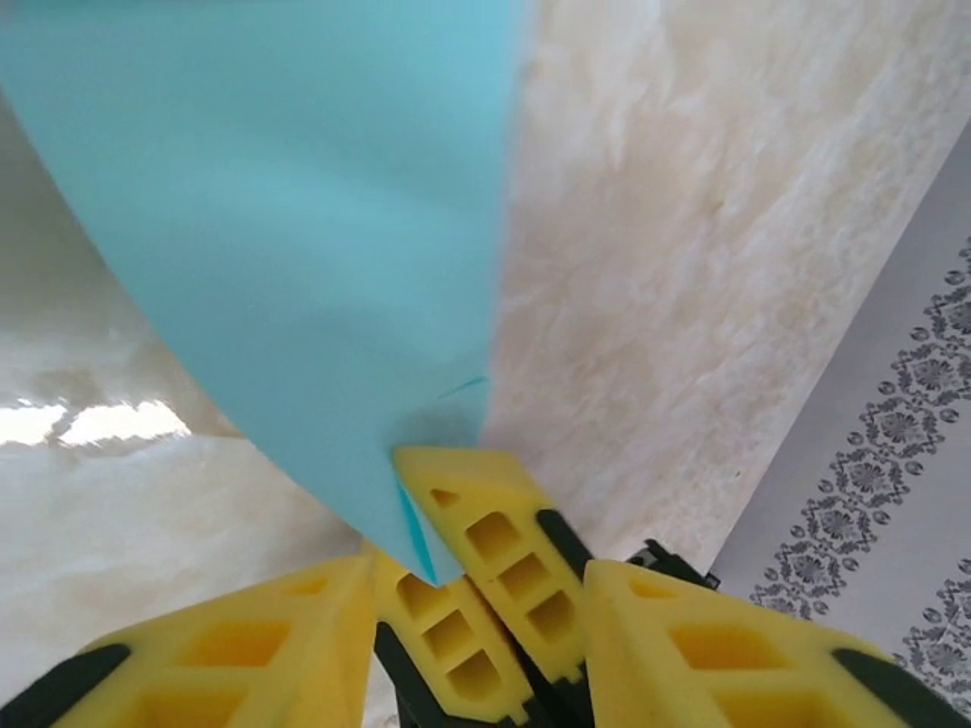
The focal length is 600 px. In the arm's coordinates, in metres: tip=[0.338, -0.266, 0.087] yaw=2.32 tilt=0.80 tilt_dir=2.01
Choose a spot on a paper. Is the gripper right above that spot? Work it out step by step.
Paper: pixel (281, 167)
Spot straight below the gripper: (259, 377)
Gap right in the picture ≈ 0.016 m
Gap up in the picture ≈ 0.044 m
Picture right, in the arm's axes = (cos(yaw), sin(yaw)) = (cos(2.32), sin(2.32)) = (-0.681, 0.732)
Picture up, in the arm's axes = (-sin(yaw), cos(yaw)) = (-0.732, -0.681)
Move = gap right · picture right + gap up · picture up = 0.016 · (-0.681, 0.732) + 0.044 · (-0.732, -0.681) = (-0.043, -0.018) m
Target = tip + move = (0.338, -0.266) + (-0.043, -0.018) = (0.295, -0.284) m
Distance to move = √((-0.043)² + (-0.018)²) = 0.047 m
Lined up (within 0.02 m)? 0.047 ≥ 0.02, so no
